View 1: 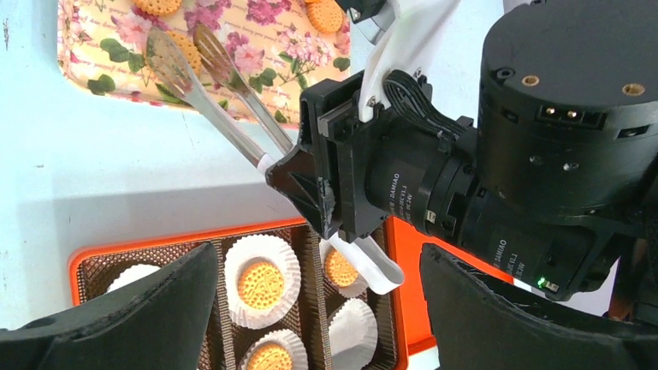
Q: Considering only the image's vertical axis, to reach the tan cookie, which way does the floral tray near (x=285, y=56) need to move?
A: down
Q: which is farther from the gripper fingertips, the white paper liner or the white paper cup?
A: white paper cup
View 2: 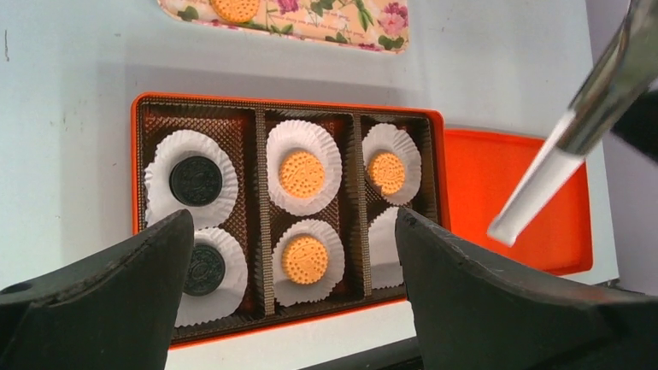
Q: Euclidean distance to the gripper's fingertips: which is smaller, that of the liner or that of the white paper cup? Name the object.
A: liner
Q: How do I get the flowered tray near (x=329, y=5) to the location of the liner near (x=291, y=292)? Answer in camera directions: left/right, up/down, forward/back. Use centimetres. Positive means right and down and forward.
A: -4.3, 31.3, -6.6
